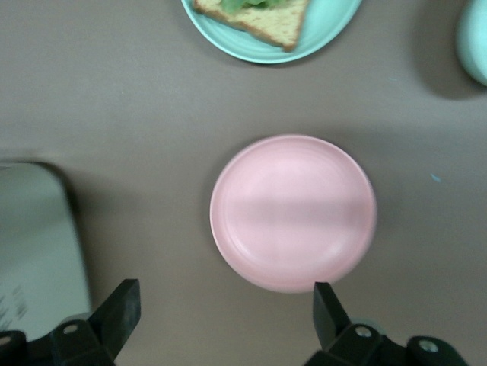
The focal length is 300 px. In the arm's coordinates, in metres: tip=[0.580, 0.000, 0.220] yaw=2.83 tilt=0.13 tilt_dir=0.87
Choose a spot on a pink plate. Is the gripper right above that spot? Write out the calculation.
Pink plate: at (293, 213)
Spot straight below the gripper: (245, 200)
Gap right in the picture ≈ 0.061 m
Gap up in the picture ≈ -0.018 m
Picture right, in the arm's axes = (cos(yaw), sin(yaw)) = (cos(2.83), sin(2.83)) = (-0.952, 0.307)
Picture up, in the arm's axes = (-sin(yaw), cos(yaw)) = (-0.307, -0.952)
Move = gap right × picture right + gap up × picture up = 0.061 × (-0.952, 0.307) + (-0.018) × (-0.307, -0.952) = (-0.053, 0.036) m
New position = tip + move = (0.580, 0.000) + (-0.053, 0.036) = (0.527, 0.036) m
Distance to move = √((-0.053)² + 0.036²) = 0.064 m
Lined up (within 0.02 m)? 0.064 ≥ 0.02, so no
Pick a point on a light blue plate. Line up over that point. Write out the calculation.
Light blue plate: at (327, 15)
Spot straight below the gripper: (245, 200)
Gap right in the picture ≈ 0.093 m
Gap up in the picture ≈ 0.208 m
Picture right, in the arm's axes = (cos(yaw), sin(yaw)) = (cos(2.83), sin(2.83)) = (-0.952, 0.307)
Picture up, in the arm's axes = (-sin(yaw), cos(yaw)) = (-0.307, -0.952)
Move = gap right × picture right + gap up × picture up = 0.093 × (-0.952, 0.307) + 0.208 × (-0.307, -0.952) = (-0.152, -0.169) m
New position = tip + move = (0.580, 0.000) + (-0.152, -0.169) = (0.428, -0.169) m
Distance to move = √((-0.152)² + (-0.169)²) = 0.227 m
Already lined up (within 0.02 m)? 0.227 ≥ 0.02, so no
